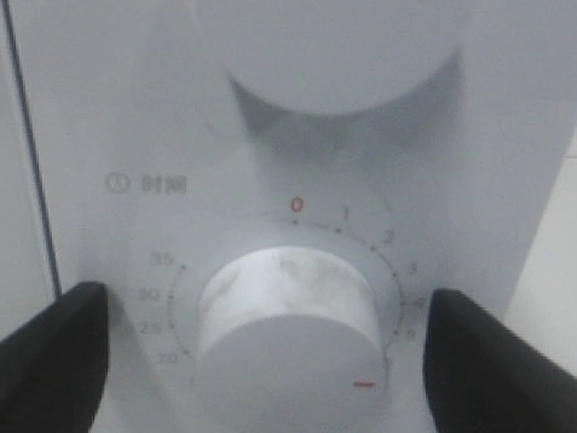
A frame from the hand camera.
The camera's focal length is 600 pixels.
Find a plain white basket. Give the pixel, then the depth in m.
I'd need a view that shows the plain white basket, and this one doesn't.
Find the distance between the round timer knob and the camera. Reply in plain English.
From where the picture was taken, the round timer knob is about 0.11 m away.
